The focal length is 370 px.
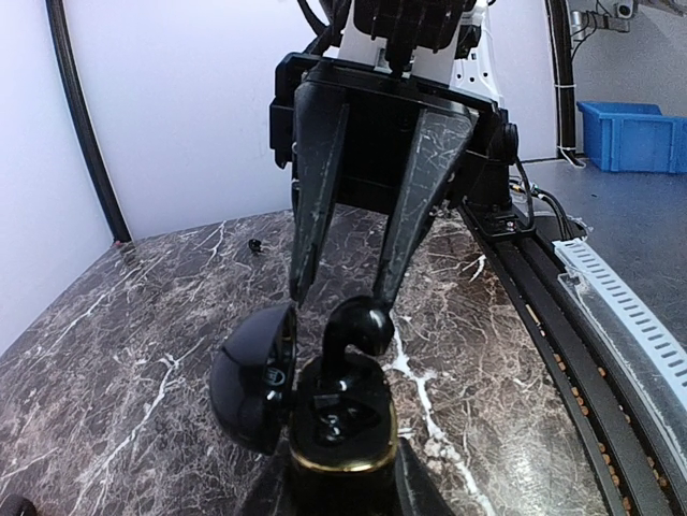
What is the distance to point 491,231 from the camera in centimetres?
42.3

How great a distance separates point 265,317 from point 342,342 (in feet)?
0.071

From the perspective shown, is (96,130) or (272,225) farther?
(96,130)

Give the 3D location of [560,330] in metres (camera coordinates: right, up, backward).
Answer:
(0.191, -0.060, -0.268)

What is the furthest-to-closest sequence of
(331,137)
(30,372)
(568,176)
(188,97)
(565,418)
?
(188,97) > (568,176) > (30,372) > (565,418) > (331,137)

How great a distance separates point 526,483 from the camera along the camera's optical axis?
0.169m

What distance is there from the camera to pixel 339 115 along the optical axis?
0.128 m

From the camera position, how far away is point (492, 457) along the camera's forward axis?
19.2cm

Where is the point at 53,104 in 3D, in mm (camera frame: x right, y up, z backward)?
(-605, 331, -581)

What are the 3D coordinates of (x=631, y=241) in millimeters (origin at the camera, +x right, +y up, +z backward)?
(357, 22, -343)

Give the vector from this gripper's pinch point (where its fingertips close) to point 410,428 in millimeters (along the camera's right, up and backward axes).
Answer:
(48, -59, -135)

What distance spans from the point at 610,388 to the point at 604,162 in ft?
1.700

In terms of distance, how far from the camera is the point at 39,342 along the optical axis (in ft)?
1.359

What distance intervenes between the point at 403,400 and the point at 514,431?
0.083m

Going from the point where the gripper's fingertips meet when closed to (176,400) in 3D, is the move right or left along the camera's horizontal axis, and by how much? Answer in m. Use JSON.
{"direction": "left", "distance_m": 0.142}

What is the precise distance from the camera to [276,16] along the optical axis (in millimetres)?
569

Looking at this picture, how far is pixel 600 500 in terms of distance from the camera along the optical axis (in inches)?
5.52

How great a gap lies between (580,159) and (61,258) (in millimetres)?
1068

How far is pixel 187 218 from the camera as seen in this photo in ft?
2.554

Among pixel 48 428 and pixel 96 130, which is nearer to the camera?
pixel 48 428

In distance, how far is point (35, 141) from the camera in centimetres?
53.9

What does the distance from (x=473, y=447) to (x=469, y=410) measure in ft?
0.102

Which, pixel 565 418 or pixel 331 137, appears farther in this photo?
pixel 565 418

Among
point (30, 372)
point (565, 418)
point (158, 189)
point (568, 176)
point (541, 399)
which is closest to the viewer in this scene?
point (565, 418)

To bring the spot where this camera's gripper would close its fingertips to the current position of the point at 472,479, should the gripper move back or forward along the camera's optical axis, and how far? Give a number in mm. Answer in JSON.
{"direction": "forward", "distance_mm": 89}

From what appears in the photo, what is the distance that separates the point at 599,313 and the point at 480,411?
0.496ft

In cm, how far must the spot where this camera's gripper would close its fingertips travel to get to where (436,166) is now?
9.8
